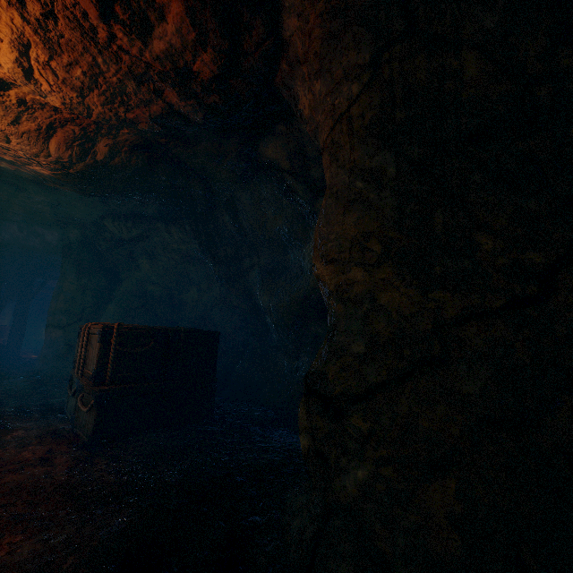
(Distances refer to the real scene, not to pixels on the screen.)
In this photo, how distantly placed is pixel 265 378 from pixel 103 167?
5726 mm

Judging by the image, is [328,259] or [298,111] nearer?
[328,259]

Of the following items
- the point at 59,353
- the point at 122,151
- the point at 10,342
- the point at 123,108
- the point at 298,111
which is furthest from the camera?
the point at 10,342

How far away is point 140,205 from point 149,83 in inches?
197

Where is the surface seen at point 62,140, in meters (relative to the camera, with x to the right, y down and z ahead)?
(-3.74, -2.44, 4.78)

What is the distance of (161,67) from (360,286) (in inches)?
140

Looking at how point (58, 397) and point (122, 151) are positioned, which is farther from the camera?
point (58, 397)

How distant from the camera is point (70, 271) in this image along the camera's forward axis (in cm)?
995

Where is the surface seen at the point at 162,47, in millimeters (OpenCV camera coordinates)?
(-1381, -2658, 3191)

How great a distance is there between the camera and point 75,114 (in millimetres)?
4305

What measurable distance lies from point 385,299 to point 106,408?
4298mm

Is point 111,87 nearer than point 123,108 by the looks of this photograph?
Yes

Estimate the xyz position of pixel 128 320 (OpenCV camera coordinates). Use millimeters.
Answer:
(-5369, 1141, 9734)

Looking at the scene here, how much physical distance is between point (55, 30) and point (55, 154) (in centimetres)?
234

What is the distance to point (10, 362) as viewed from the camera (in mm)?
12320

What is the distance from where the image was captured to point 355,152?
2.41 metres

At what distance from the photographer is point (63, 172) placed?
5.28 m

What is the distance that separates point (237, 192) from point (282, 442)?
5.59 m

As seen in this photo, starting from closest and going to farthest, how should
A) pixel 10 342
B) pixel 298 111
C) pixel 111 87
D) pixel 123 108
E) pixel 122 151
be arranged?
pixel 298 111
pixel 111 87
pixel 123 108
pixel 122 151
pixel 10 342

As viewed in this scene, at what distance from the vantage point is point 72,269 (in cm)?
993

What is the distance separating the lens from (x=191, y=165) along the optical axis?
611cm

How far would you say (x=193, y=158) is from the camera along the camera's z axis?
583 cm

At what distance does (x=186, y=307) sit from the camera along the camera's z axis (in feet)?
34.0
